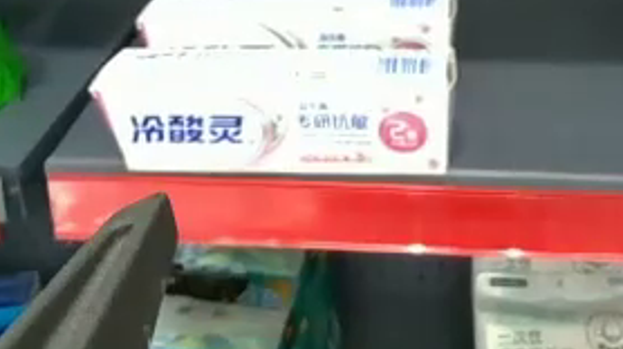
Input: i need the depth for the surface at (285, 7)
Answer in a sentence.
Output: It's about 451 mm away.
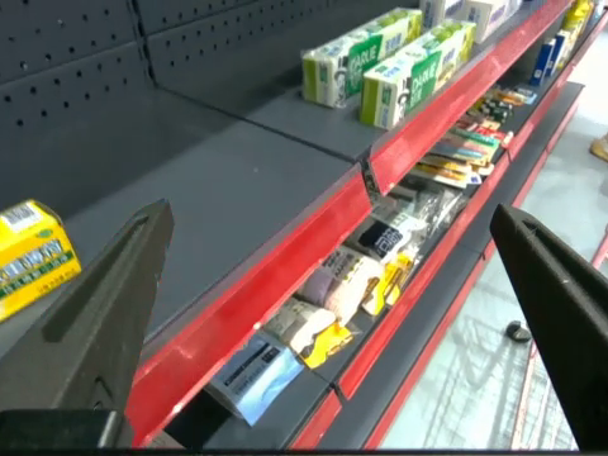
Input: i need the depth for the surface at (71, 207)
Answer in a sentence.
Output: It's about 345 mm away.
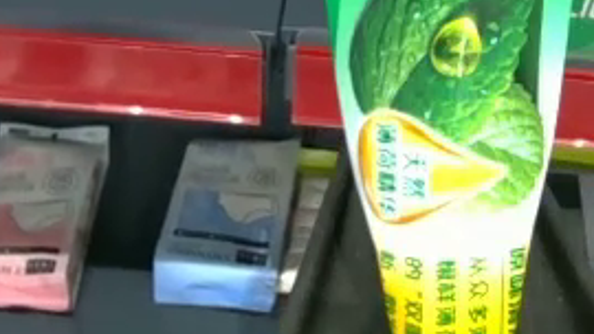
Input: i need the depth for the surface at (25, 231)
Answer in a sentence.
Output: It's about 735 mm away.
